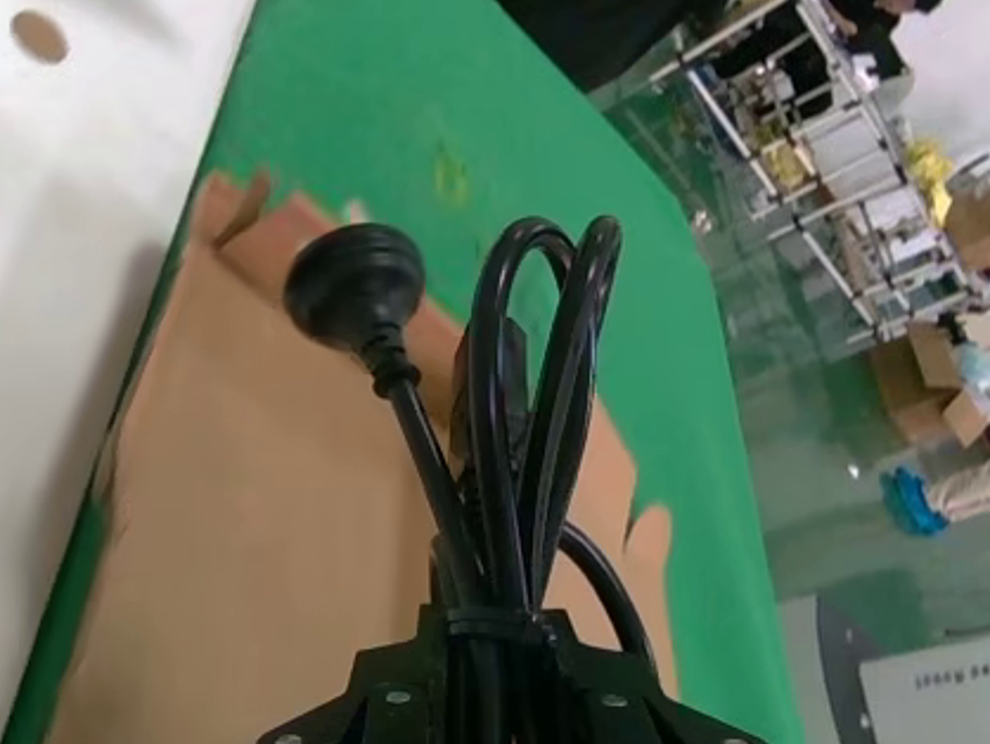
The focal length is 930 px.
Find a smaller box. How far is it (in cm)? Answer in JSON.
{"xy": [924, 394], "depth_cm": 495.4}
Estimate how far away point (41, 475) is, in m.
0.322
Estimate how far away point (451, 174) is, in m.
0.648
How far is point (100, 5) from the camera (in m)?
0.450
